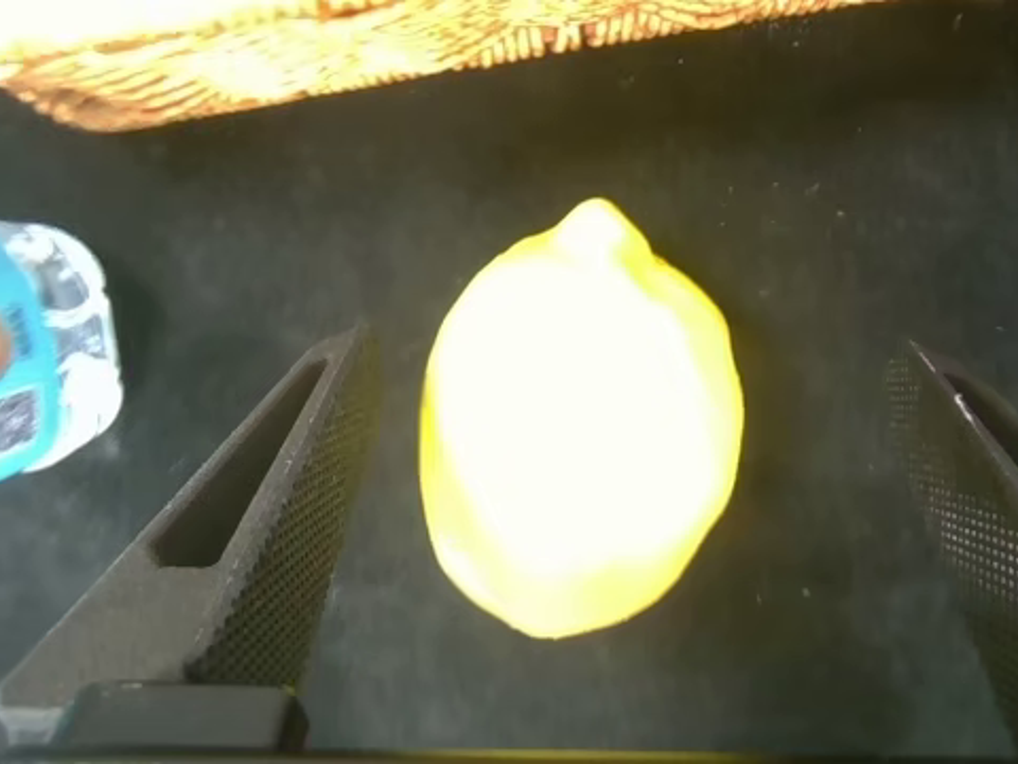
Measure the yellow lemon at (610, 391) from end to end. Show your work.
Physical size ≈ 7.0 cm
Endpoints: (442, 565), (704, 296)
Apparent size = sqrt((704 - 442)^2 + (565 - 296)^2) = 376 px
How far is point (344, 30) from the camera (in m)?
0.119
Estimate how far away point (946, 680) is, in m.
0.186
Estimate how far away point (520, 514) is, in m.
0.119
